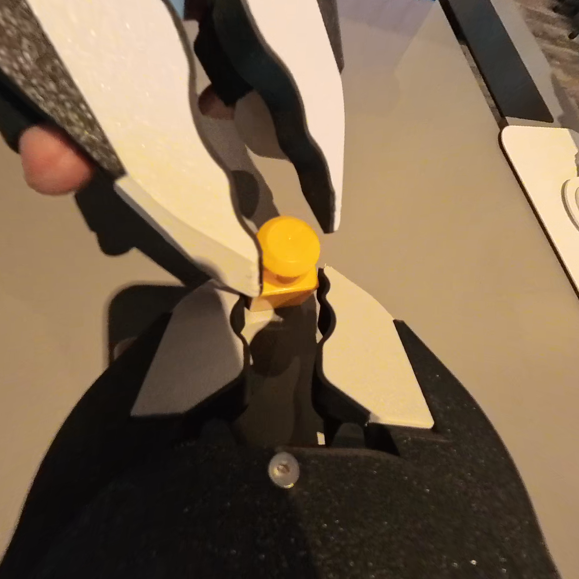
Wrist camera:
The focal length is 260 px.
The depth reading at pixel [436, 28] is 12.2 inches.
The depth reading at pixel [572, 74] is 95.3 inches.
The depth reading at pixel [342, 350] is 3.2 inches.
